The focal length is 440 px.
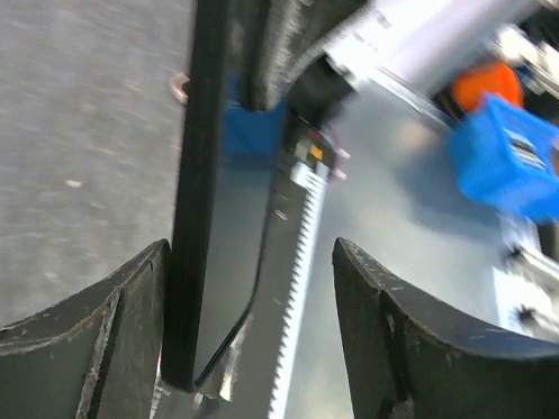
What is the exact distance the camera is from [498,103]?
769 mm

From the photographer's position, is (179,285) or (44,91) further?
(44,91)

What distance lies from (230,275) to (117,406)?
0.245 feet

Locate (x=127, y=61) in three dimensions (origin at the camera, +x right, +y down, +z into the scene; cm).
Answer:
(-19.3, -18.9, 54.4)

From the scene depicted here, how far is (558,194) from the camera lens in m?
0.77

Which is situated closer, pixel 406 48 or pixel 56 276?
pixel 56 276

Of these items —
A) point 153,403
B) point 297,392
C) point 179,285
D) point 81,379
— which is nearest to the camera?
point 81,379

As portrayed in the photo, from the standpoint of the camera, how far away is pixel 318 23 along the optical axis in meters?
0.16

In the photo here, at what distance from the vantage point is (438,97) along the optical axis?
881mm

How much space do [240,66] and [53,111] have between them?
0.41 meters

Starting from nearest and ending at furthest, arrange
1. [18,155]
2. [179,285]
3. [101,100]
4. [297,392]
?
[179,285] → [18,155] → [297,392] → [101,100]

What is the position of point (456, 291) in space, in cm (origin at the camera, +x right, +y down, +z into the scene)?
(25.8, 12.0, 66.0)

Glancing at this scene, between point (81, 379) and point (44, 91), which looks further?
point (44, 91)

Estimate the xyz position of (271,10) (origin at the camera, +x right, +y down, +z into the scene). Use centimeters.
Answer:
(-0.2, -6.0, 13.0)

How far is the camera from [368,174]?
0.68 m

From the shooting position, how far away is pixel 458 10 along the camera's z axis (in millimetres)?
712

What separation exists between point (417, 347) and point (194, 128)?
77 mm

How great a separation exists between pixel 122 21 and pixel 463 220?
24.19 inches

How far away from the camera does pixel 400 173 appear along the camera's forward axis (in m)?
0.73

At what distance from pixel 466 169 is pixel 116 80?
592 mm

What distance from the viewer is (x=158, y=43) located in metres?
0.58

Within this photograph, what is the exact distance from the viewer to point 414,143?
0.79 meters

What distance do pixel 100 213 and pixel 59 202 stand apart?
0.133ft
